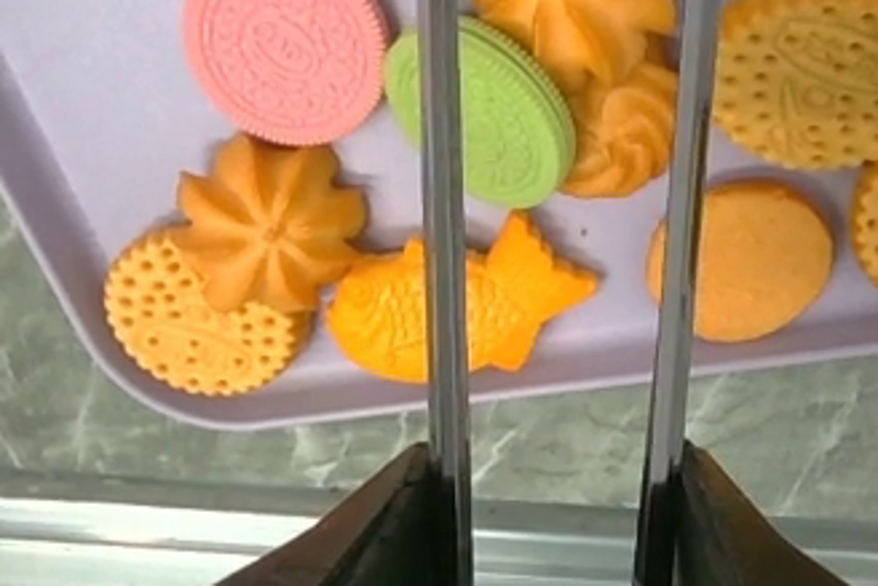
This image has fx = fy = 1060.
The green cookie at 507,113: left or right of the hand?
Left.
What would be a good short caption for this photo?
A gripper reaches over a pale purple tray of colorful cookie-like pieces.
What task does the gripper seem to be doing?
It seems to be getting ready to pick up or sort the cookie-like pieces on the tray.
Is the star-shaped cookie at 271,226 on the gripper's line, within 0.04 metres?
No.
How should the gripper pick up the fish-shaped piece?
Close the jaws gently across the middle of its body, away from the narrow tail, and avoid bumping the pieces around it.
